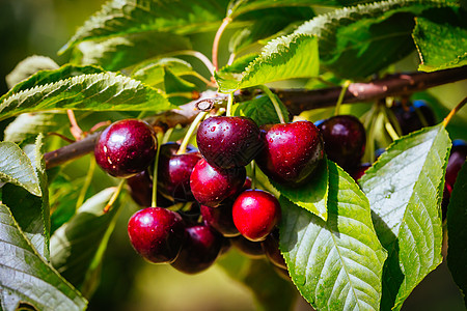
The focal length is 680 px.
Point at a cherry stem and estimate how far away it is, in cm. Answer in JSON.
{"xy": [156, 170], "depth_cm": 28.9}
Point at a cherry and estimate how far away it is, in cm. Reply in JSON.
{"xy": [290, 151], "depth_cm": 25.0}
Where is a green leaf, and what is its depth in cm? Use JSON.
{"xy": [32, 203], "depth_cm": 26.2}
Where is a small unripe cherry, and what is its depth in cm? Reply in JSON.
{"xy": [255, 214], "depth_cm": 25.6}
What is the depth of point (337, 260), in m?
0.254
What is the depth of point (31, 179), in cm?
24.2
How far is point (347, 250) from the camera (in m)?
0.254
